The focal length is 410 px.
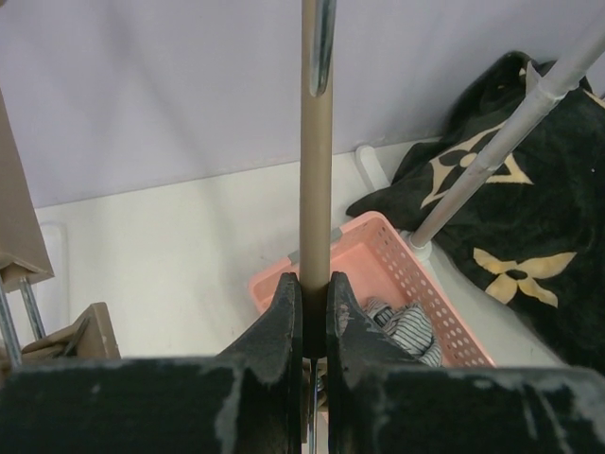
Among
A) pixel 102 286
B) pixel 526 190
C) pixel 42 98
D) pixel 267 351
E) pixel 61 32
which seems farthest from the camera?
pixel 102 286

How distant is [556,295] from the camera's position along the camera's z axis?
0.528m

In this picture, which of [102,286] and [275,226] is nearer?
[102,286]

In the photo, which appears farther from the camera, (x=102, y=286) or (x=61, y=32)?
(x=102, y=286)

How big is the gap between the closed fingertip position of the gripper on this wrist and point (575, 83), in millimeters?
267

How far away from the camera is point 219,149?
0.590 m

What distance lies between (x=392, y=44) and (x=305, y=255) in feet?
1.525

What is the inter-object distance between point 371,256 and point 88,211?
41.1 centimetres

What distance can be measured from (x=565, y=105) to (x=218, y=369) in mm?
646

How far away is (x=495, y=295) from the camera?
0.561 metres

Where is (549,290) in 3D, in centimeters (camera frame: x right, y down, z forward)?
(33.1, 8.5, 52.7)

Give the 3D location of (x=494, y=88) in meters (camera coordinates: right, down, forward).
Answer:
(0.295, -0.212, 0.608)

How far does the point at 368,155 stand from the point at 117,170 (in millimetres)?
375

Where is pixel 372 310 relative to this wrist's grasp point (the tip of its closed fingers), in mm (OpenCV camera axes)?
(86, 89, 376)

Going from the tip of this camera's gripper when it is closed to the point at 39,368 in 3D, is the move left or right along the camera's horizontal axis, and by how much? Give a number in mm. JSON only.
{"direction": "left", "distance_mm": 28}

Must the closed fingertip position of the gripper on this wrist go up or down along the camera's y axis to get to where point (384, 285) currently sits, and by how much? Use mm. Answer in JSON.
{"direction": "down", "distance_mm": 66}

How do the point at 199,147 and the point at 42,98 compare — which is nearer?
the point at 42,98

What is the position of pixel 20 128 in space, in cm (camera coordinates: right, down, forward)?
(-30.5, -10.7, 45.5)

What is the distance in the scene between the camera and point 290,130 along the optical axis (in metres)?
0.599

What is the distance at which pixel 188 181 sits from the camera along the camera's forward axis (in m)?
0.631

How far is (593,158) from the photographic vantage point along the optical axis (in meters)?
0.489

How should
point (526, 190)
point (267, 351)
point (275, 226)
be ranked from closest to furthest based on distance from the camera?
point (267, 351), point (526, 190), point (275, 226)

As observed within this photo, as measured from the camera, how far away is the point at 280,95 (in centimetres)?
52.7

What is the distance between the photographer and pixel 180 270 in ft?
1.873

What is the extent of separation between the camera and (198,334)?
0.539m

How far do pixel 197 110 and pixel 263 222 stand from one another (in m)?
0.189

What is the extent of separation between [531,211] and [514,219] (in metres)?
0.022
